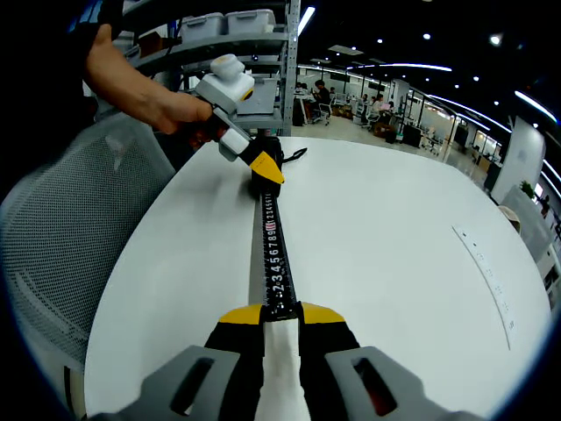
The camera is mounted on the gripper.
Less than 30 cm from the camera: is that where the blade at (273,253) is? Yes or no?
yes
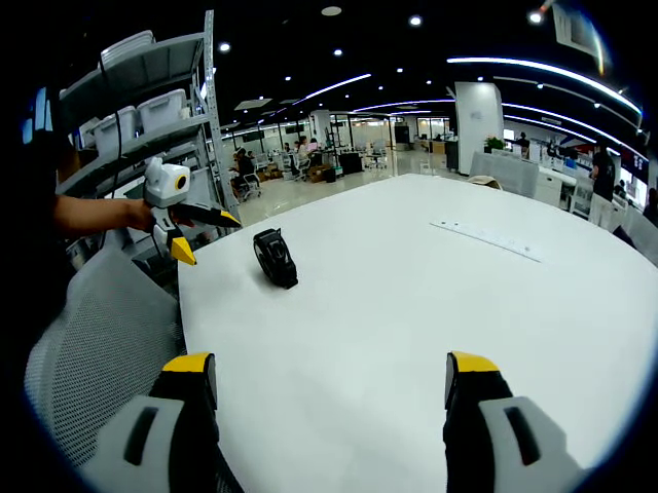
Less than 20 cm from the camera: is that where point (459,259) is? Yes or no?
no
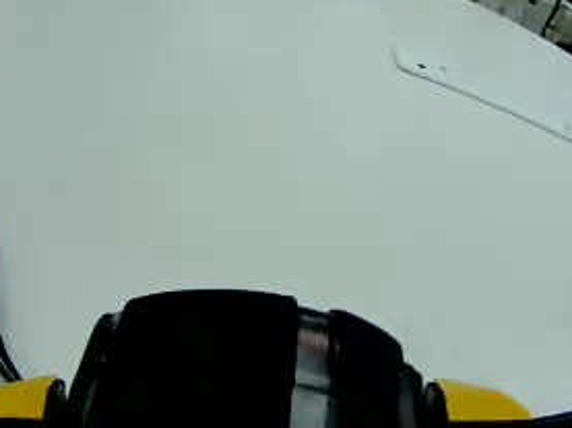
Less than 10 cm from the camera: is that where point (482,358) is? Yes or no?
no
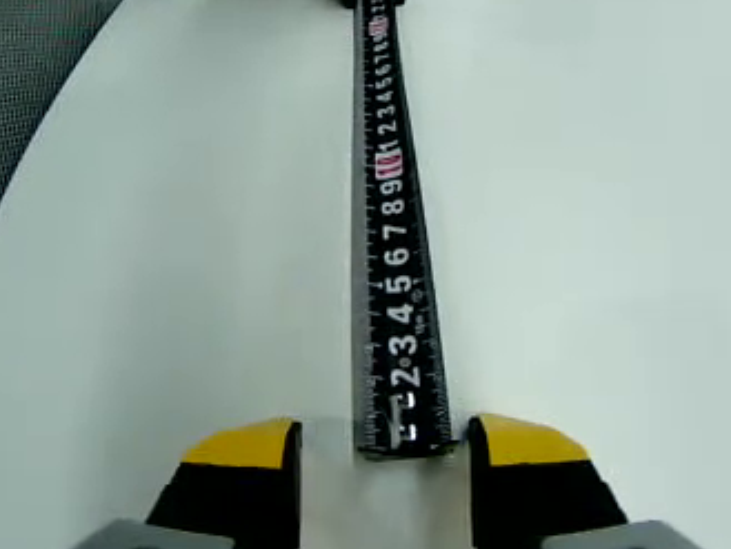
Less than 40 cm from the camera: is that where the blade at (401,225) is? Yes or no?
yes
